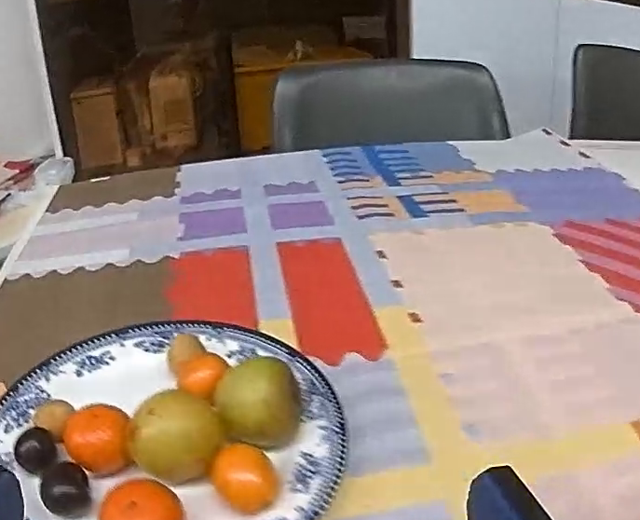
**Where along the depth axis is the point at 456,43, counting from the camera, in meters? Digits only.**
1.227

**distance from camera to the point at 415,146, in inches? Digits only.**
30.6

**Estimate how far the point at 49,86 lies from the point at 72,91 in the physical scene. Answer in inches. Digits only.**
3.8

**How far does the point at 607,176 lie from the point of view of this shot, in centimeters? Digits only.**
69.0

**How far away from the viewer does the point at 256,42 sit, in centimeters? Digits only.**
142.1

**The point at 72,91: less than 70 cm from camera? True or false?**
False

